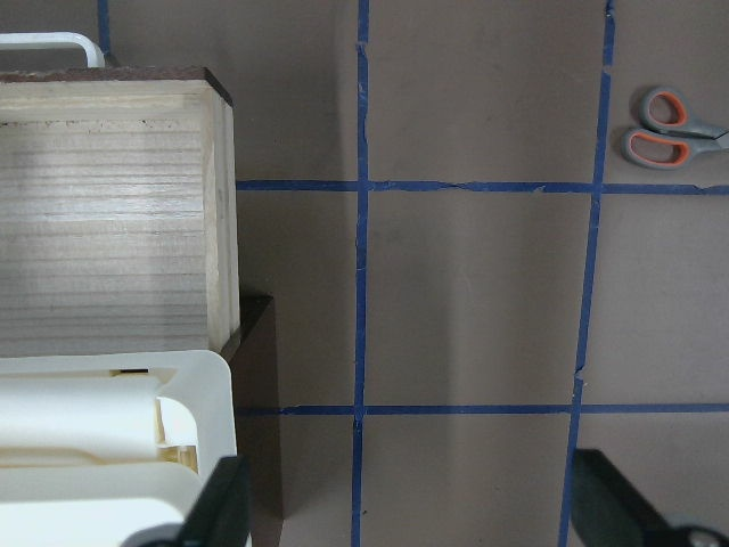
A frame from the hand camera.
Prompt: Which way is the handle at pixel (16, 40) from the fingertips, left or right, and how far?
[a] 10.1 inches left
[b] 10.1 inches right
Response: a

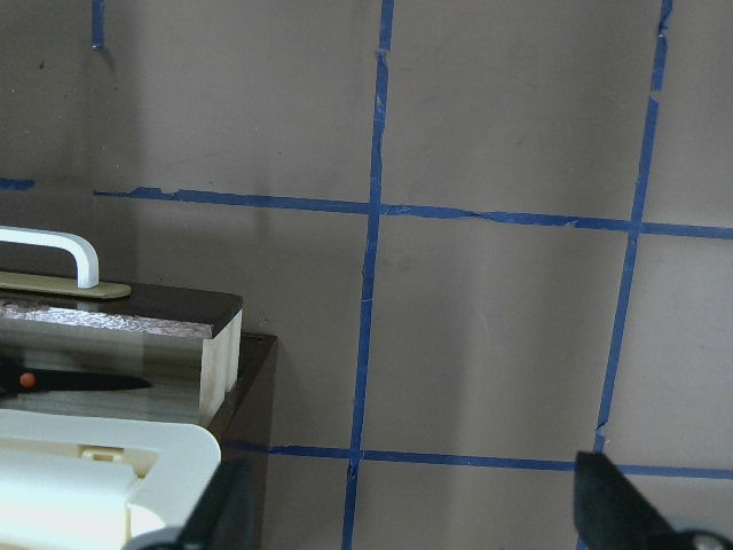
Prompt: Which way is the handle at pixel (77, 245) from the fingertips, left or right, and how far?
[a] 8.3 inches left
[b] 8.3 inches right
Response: a

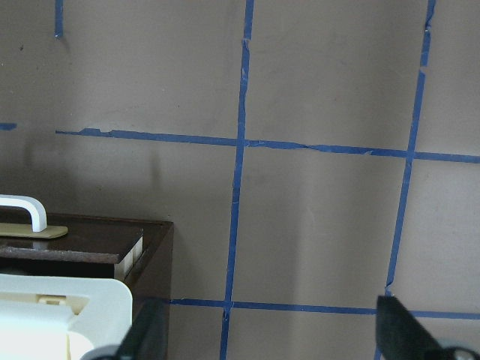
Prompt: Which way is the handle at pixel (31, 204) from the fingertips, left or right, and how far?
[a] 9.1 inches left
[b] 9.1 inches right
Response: a

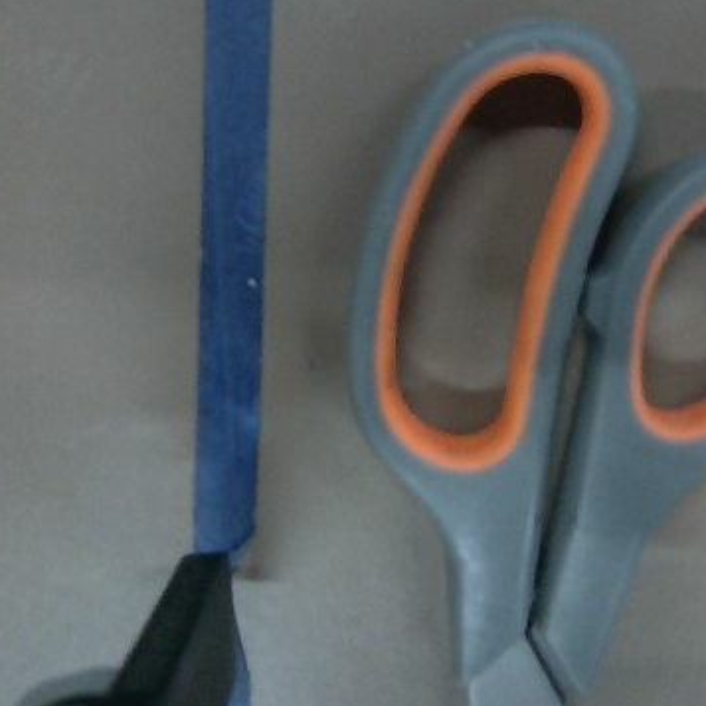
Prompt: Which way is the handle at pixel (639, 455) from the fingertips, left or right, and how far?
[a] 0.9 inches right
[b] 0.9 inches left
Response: a

